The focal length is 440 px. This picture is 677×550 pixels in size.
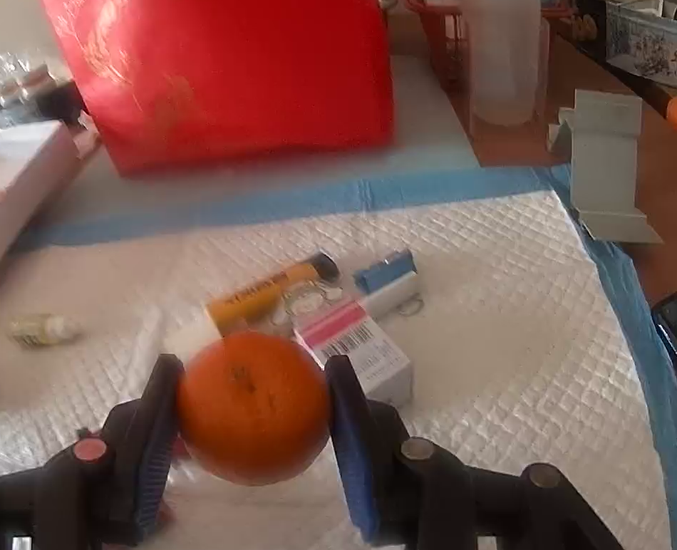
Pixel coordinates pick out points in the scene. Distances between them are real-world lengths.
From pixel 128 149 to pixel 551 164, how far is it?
358 millimetres

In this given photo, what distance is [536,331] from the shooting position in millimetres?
218

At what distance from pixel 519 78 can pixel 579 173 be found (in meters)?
0.11

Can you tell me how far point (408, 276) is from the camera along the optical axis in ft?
0.79

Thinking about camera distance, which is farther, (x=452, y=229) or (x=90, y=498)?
(x=452, y=229)

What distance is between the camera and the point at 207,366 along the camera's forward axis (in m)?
0.10

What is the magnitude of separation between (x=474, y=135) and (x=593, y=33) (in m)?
0.30

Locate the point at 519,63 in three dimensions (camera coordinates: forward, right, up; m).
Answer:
(0.312, 0.157, 0.168)

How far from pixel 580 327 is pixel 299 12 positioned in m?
0.26

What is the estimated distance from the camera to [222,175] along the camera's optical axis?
35.9 centimetres

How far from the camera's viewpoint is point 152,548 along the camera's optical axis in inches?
6.16

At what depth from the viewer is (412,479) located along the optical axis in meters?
0.07

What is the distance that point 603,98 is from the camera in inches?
9.42

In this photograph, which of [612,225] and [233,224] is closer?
[612,225]

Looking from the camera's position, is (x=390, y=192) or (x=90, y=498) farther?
(x=390, y=192)

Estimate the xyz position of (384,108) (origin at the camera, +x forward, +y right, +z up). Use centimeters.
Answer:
(32.4, 3.9, 12.7)

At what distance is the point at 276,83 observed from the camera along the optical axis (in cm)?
28.8

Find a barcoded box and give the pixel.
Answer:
(361, 350)
